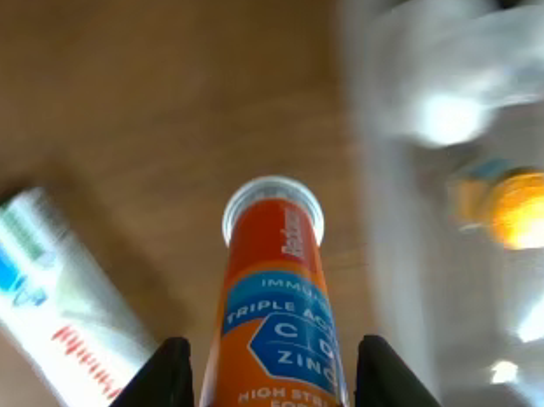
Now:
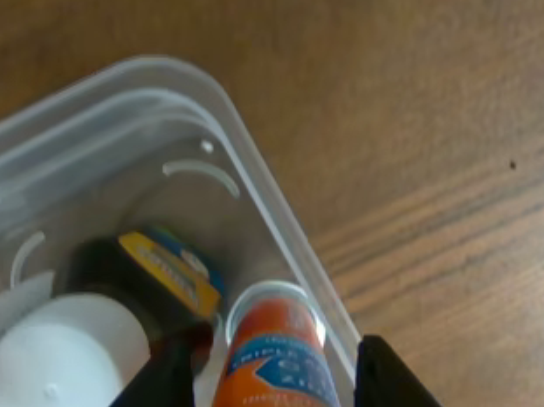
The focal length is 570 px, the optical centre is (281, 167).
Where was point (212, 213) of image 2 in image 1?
hidden
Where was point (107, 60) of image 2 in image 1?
out of view
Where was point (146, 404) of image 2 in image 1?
on the gripper
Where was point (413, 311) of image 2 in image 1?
out of view
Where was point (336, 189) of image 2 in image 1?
out of view
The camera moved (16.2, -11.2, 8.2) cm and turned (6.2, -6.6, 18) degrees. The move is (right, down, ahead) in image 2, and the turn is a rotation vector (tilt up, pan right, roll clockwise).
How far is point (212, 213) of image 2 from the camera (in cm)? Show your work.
Match in image 1: hidden, so can't triangulate
Depth by eye ≈ 22.9 cm
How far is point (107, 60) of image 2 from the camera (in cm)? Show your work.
Match in image 1: out of view, so can't triangulate
Depth by eye ≈ 22.9 cm
